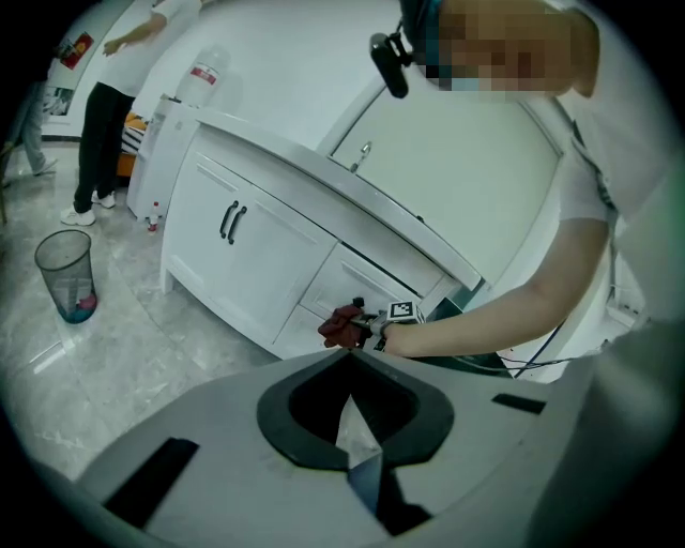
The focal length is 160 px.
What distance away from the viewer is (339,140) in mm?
871

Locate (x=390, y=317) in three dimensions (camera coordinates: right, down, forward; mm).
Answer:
(99, 104, 354)

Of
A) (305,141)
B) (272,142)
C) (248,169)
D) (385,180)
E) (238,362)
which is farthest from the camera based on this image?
(385,180)

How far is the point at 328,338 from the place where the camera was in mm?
455

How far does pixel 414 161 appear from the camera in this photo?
86.8cm

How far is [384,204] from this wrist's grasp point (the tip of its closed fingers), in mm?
305

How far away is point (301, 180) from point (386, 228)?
241 mm

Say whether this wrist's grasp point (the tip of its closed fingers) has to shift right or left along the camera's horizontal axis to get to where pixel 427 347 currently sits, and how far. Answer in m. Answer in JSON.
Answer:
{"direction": "right", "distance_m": 0.150}

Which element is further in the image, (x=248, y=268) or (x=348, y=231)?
(x=248, y=268)

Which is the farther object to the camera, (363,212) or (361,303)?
(361,303)

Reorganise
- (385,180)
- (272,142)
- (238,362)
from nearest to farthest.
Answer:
(272,142) → (238,362) → (385,180)

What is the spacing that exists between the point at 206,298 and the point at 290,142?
0.616 m

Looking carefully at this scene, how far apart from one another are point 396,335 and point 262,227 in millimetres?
430

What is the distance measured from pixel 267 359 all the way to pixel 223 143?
0.802m

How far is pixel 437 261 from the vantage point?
35.6cm

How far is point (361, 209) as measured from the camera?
1.199 ft

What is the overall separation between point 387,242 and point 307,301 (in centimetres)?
27.7

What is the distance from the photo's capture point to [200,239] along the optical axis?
0.435 metres

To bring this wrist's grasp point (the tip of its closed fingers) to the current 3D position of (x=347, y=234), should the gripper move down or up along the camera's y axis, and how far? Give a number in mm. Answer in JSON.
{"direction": "up", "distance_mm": 145}

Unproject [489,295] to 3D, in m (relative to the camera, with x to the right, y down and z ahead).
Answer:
(1.178, 0.199, 1.071)

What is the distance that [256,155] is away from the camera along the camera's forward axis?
34.4 cm

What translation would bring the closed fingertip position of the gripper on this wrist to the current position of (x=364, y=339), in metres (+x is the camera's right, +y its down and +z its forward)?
(0.040, 0.129, 0.303)

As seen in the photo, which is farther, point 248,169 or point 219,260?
point 219,260

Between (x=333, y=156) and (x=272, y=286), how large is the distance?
35.86 inches

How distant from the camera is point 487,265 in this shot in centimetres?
101.0

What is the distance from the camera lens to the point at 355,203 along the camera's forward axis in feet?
1.161

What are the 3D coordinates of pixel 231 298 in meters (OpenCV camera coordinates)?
(-0.398, 0.091, 0.489)
